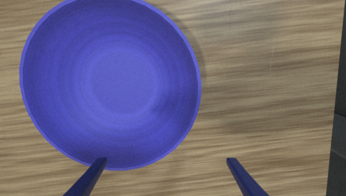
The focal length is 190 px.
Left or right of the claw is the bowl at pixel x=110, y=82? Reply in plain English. Left for the bowl at pixel x=110, y=82.
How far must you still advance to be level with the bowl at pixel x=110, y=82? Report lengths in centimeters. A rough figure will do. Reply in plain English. The bowl at pixel x=110, y=82: 10 cm.
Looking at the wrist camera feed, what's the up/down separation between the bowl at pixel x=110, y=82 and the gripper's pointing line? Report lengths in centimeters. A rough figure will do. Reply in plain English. I'd say 4 cm up.
